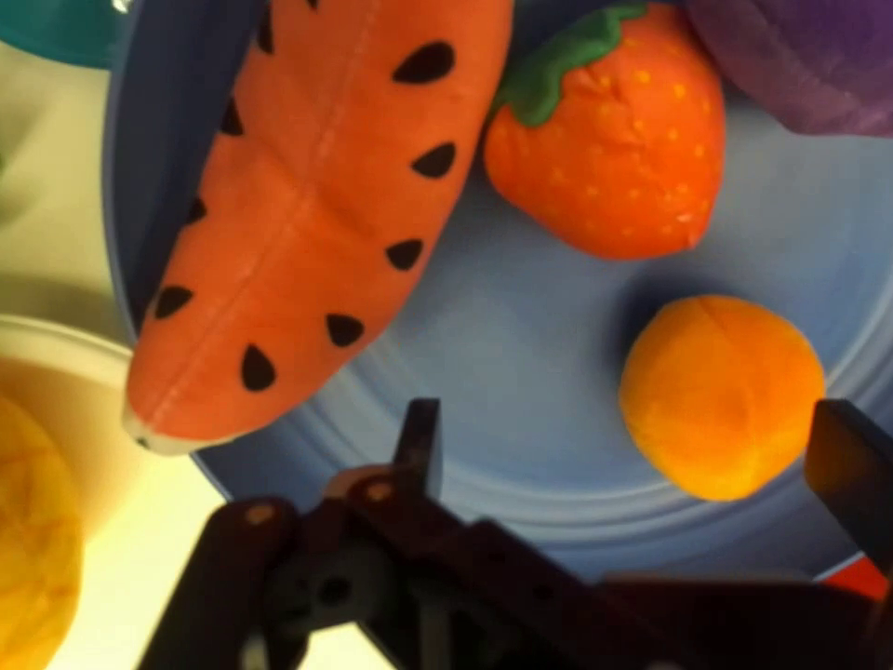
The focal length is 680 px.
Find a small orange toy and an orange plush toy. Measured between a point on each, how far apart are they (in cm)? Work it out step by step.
Small orange toy: pixel (721, 384), depth ≈ 17.4 cm
Orange plush toy: pixel (369, 77), depth ≈ 12.4 cm
Gap in the image plane ≈ 10.0 cm
Depth gap = 17.4 - 12.4 = 5.0 cm
Distance = sqrt(gap in the image plane^2 + depth gap^2) = sqrt(10.0^2 + 5.0^2) = 11.2 cm
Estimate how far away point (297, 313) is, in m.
0.147
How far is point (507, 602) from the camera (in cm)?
8.3
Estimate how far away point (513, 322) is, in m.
0.208
